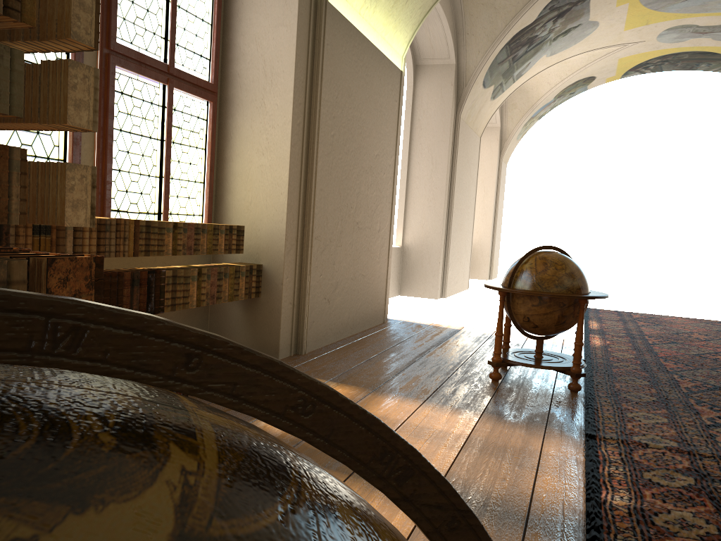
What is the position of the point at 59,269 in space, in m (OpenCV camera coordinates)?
(-1.25, -0.06, 2.59)

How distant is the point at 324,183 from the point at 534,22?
8865mm

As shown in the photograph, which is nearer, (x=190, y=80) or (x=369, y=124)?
(x=190, y=80)

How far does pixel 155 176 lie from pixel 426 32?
29.6 feet

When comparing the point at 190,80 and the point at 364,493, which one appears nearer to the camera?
the point at 364,493

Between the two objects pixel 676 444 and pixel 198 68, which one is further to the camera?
pixel 198 68

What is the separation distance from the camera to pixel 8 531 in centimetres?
24

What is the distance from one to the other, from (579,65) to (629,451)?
17201 millimetres

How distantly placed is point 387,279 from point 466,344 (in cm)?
201

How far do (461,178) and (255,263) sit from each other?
30.6 feet

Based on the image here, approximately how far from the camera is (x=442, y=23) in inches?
504

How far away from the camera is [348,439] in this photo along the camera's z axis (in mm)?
445

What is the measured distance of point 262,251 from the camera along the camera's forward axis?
681 cm

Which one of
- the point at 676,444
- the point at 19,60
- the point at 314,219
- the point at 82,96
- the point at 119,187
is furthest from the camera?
the point at 314,219

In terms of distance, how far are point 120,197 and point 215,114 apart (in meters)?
1.67

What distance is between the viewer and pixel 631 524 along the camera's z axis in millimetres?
3298

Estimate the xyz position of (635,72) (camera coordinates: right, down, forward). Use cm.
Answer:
(931, -711, 2114)

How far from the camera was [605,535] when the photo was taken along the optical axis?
10.4 ft

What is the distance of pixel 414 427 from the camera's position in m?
4.79

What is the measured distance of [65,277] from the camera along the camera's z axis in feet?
8.61

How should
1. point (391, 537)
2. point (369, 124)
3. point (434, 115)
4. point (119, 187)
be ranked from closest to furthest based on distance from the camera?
point (391, 537) → point (119, 187) → point (369, 124) → point (434, 115)

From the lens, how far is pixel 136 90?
5619 millimetres

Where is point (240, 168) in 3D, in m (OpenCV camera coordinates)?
(-1.32, -1.25, 6.84)
